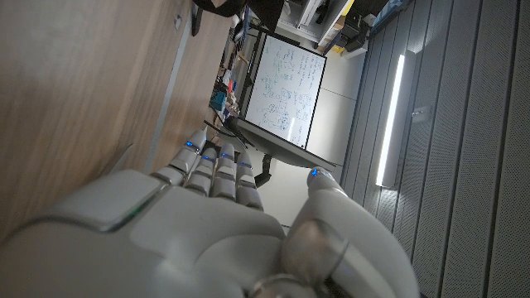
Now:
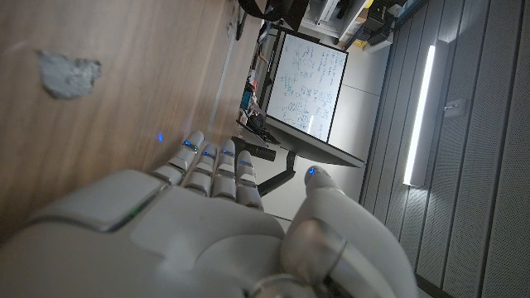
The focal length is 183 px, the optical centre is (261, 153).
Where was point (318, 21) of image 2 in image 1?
[298, 25]
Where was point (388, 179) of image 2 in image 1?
[363, 181]
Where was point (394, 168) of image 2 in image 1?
[368, 170]
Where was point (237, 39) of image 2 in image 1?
[193, 34]
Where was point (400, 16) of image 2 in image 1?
[374, 26]
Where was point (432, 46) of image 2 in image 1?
[402, 56]
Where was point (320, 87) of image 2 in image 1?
[300, 90]
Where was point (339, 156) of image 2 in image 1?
[311, 159]
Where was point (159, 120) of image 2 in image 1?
[47, 126]
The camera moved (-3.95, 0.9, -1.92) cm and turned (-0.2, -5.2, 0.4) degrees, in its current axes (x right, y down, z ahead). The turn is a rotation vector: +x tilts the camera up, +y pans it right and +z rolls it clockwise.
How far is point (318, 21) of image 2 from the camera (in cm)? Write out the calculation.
Same point in image 1: (298, 25)
Lens distortion: small, but non-square pixels can throw off triangulation
Depth by eye: about 214.4 cm
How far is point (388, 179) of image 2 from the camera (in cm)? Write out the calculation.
Same point in image 1: (363, 181)
Lens distortion: small
With the camera's turn undone = (363, 181) rotated by (0.2, 5.2, -0.4) degrees = (386, 181)
Disparity in x = 386 - 388 = -2 px, too small to triangulate
Depth by eye: about 192.4 cm
